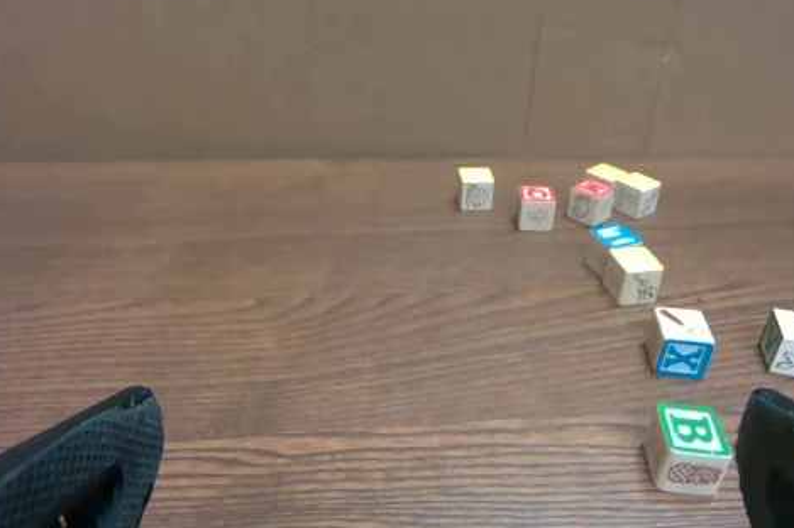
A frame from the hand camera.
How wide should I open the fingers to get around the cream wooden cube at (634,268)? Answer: Best guess: 0.040m.
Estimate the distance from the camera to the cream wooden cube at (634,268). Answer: Depth: 0.386m.
